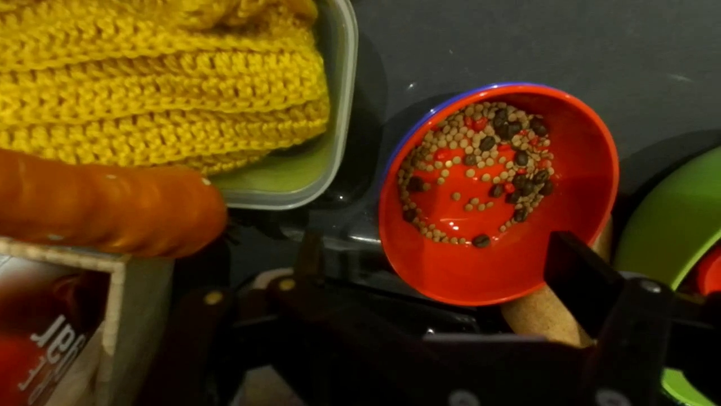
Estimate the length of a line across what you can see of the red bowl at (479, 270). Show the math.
Physical span ≈ 14.0 cm
Edge pixels: (398, 274), (592, 109)
Apparent span = √((592 − 398)² + (274 − 109)²) = 255 px
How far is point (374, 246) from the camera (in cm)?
30.3
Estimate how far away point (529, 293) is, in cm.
26.6
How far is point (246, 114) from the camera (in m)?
0.191
